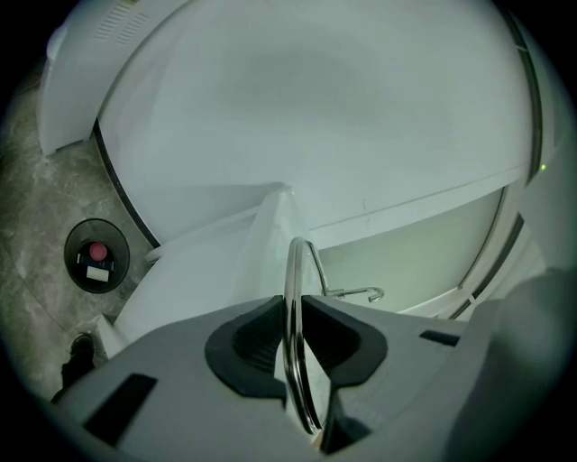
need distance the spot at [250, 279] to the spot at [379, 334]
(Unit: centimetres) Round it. Around 13 centimetres, point to point.
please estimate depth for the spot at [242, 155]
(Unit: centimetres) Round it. 33 centimetres.
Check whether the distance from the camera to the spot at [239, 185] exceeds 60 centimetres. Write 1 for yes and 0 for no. 0
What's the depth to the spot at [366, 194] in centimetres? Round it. Around 37 centimetres.
